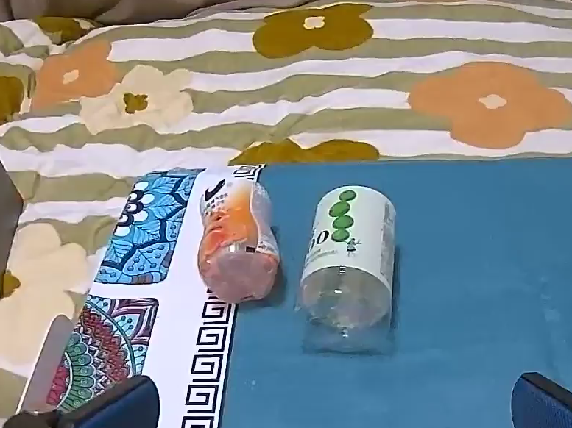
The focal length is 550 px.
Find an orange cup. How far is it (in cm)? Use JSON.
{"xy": [238, 241], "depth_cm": 37.9}
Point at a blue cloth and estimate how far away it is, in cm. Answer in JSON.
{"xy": [456, 260], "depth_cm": 42.9}
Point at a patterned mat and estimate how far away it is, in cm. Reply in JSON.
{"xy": [168, 304], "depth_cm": 41.8}
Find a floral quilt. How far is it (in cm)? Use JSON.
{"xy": [346, 76], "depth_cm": 101.0}
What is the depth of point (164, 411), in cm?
35.2
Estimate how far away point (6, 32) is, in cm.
124.6
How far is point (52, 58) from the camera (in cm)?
123.1
